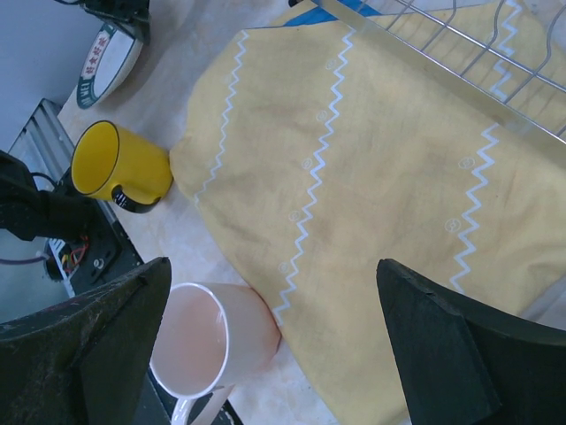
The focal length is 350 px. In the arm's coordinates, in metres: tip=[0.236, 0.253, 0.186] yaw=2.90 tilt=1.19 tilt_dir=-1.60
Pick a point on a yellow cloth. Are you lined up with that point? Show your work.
Yellow cloth: pixel (353, 177)
Going straight down, the gripper lands at: (367, 286)
Error right in the picture: about -0.005 m
Error up in the picture: about 0.094 m
Picture right, in the arm's axes = (cos(yaw), sin(yaw)) = (cos(2.90), sin(2.90)) = (-0.971, 0.239)
Picture up, in the arm's axes = (-sin(yaw), cos(yaw)) = (-0.239, -0.971)
Move = error right * picture right + error up * picture up = -0.005 * (-0.971, 0.239) + 0.094 * (-0.239, -0.971) = (-0.018, -0.092) m
New position = tip + move = (0.236, 0.253) + (-0.018, -0.092) = (0.218, 0.161) m
Length of the move = sqrt((-0.018)^2 + (-0.092)^2) = 0.094 m
Lined up (within 0.02 m)? 0.094 >= 0.02, so no
